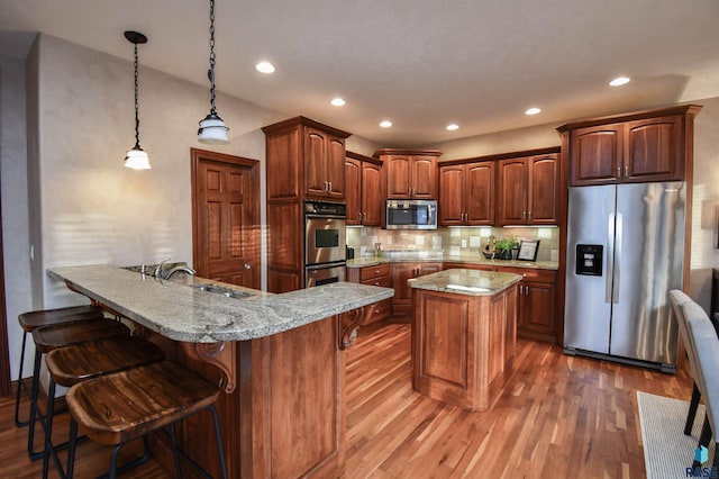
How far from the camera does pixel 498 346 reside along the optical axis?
107 inches

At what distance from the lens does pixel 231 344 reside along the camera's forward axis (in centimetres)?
132

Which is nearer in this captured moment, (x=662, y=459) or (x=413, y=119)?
(x=662, y=459)

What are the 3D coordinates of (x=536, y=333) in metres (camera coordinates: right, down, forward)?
(2.17, 1.15, 4.06)

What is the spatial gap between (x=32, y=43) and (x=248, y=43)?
5.49ft

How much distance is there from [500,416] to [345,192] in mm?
2931

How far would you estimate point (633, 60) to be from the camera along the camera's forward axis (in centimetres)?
270

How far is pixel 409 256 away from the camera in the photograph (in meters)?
5.12

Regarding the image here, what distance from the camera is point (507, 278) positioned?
118 inches

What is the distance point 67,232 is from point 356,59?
261 centimetres

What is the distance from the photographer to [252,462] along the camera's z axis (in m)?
1.42

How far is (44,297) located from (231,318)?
7.41 ft

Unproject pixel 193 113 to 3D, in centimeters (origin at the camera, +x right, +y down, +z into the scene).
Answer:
(-160, -122, 320)

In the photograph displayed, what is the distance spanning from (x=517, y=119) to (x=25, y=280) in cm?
546

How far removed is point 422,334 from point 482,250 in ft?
9.01

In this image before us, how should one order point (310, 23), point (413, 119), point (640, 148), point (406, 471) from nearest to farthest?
point (406, 471), point (310, 23), point (640, 148), point (413, 119)

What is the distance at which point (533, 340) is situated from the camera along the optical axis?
4094 millimetres

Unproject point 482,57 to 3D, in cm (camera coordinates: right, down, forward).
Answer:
(100, -148, 270)

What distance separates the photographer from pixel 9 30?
93.0 inches

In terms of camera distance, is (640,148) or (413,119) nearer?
(640,148)

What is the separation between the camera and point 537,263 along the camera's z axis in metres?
4.23

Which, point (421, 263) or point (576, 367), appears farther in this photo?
point (421, 263)

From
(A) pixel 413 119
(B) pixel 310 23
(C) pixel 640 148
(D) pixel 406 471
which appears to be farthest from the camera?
(A) pixel 413 119
